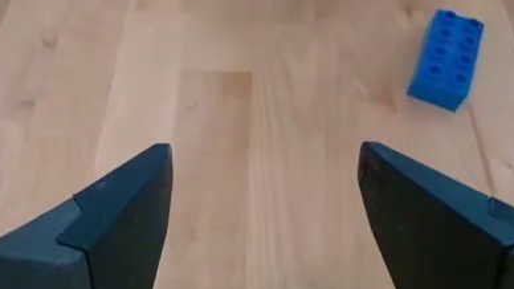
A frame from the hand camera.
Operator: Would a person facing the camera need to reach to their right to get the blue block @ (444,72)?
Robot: No
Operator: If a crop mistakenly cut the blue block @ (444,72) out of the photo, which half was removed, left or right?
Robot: Right
